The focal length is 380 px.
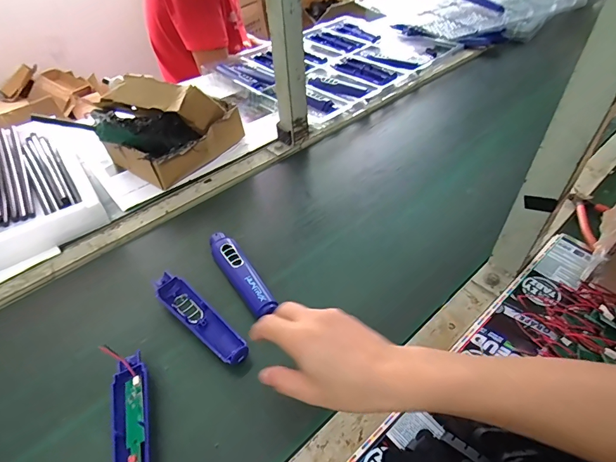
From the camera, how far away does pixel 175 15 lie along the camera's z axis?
1007 mm

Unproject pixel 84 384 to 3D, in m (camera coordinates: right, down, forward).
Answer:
(-0.260, 0.178, 0.441)

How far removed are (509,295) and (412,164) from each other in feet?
1.087

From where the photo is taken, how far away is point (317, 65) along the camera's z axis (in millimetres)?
976

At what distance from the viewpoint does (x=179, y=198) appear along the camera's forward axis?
647 millimetres

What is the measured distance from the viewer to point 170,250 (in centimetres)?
57.0

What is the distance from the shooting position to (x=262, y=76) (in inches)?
36.46

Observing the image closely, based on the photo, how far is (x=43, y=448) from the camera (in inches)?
15.46

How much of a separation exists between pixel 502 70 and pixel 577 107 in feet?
3.086

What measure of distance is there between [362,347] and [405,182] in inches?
16.69

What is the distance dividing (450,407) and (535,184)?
26.9 cm

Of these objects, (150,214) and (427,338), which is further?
(150,214)

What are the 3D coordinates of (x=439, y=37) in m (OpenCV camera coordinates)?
(0.356, -0.523, 1.022)

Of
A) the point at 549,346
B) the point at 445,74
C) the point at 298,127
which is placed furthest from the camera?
the point at 445,74

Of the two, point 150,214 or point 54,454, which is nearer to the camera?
point 54,454

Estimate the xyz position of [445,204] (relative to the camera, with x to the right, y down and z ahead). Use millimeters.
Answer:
(224, -44, 618)

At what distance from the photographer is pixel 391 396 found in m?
0.279

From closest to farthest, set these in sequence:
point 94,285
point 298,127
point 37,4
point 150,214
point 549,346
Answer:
1. point 549,346
2. point 94,285
3. point 150,214
4. point 298,127
5. point 37,4

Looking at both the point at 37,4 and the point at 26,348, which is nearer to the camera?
the point at 26,348

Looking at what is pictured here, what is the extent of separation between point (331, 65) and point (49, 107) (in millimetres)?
861

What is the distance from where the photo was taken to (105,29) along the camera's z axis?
6.539 ft

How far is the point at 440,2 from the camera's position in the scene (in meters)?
1.182

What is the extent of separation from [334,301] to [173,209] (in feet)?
0.999
